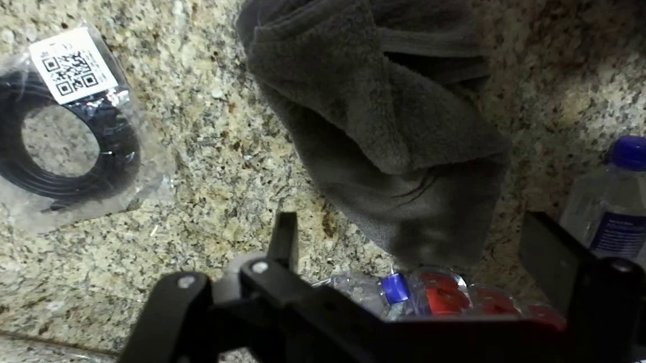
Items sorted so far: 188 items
(1) camera to the counter near <214, 153> distance pls
Solution: approximately 41.3 cm
(2) Let me know the depth of point <629, 61>.
Solution: approximately 35.7 cm
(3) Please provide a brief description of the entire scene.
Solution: A grey towel lies crumpled on a speckled granite surface, with a coiled black cable in a clear plastic bag to its left. Clear plastic bottles with blue caps are visible at the right and near the bottom. Dark gripper parts extend into the lower portion of the view.
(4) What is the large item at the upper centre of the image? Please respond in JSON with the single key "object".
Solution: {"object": "grey towel"}
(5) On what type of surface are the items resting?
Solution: The items are resting on a speckled granite countertop.
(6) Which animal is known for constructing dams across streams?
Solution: The beaver
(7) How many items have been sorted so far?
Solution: A total of 188 items have been sorted so far.
